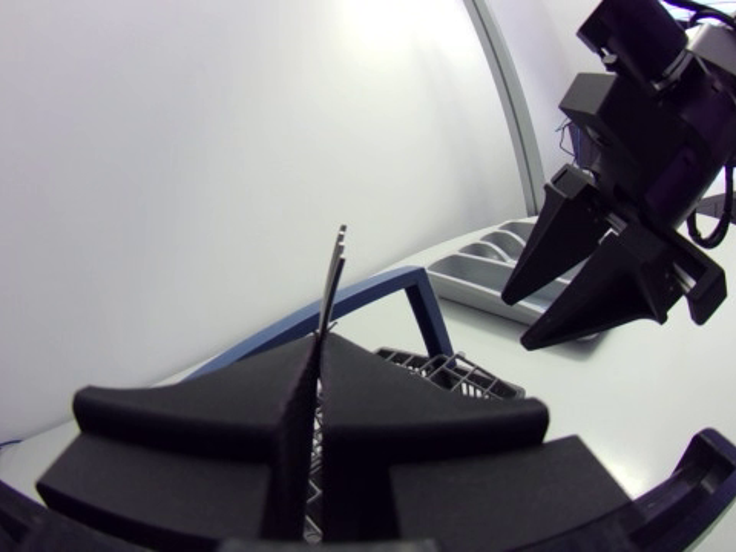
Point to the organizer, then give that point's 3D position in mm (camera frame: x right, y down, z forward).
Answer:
[489,262], at (214, -20, 583)

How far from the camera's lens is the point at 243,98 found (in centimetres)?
65.1

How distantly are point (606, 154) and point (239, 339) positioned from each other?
0.734 m

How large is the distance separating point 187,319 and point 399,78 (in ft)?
2.745

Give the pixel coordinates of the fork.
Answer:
(327, 299)

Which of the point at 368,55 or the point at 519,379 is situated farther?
the point at 368,55

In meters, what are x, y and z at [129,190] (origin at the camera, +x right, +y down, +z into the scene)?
(-0.464, -0.162, 0.549)

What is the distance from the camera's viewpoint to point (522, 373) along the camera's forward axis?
1.259 feet

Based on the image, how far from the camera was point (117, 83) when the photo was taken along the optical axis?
0.490 m

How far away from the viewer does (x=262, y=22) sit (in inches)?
25.06

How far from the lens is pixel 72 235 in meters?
0.491

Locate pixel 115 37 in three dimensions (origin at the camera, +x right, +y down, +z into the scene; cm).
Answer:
(-52.4, -50.4, 45.9)

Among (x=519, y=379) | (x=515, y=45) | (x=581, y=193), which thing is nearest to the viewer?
(x=581, y=193)

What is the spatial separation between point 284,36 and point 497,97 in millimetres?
834

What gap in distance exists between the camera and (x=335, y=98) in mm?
775

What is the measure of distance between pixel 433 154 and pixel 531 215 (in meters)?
0.343

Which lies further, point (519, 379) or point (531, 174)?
point (531, 174)

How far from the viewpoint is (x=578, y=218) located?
0.616 feet

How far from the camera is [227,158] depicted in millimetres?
655
